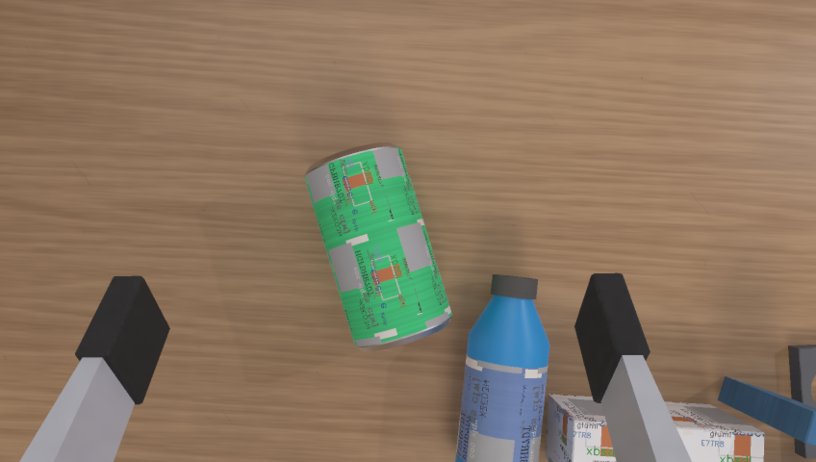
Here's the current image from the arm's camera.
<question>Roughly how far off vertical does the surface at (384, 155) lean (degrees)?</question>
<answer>approximately 50°</answer>
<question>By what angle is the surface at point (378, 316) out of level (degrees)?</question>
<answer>approximately 19°</answer>
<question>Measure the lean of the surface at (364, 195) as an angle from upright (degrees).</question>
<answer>approximately 86°</answer>
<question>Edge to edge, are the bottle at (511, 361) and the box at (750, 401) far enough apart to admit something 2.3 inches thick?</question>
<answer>yes</answer>
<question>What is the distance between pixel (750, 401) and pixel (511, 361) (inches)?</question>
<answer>approximately 6.4 inches</answer>
